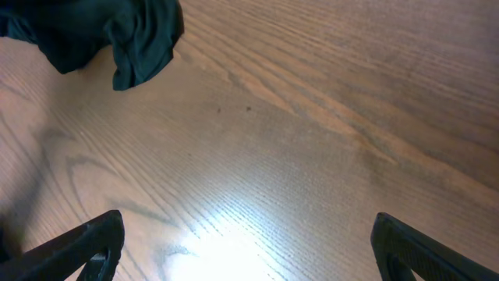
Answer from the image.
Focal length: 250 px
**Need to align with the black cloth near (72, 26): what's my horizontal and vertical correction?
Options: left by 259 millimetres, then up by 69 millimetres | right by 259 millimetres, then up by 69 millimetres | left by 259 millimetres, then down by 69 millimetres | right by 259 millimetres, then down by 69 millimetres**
left by 259 millimetres, then up by 69 millimetres

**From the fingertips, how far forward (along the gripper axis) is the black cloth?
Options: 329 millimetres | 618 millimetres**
329 millimetres

